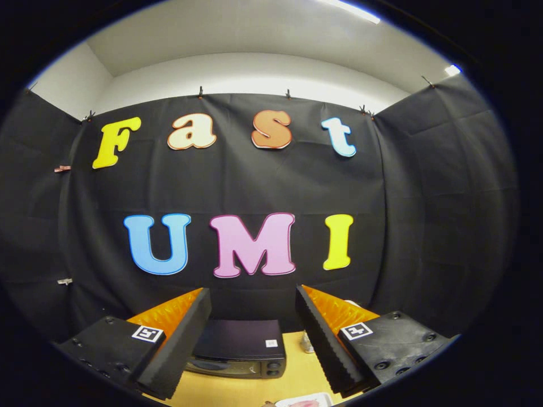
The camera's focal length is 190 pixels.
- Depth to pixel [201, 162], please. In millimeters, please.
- About 773 millimeters.
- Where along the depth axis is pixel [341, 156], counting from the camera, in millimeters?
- The camera is 930 millimeters from pixel [341, 156].
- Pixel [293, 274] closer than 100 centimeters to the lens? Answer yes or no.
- yes
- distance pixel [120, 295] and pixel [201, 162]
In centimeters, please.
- Best guess: 88.7 centimeters.
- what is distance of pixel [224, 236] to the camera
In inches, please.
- The camera is 29.4 inches from pixel [224, 236].
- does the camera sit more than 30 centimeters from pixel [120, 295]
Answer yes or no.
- yes
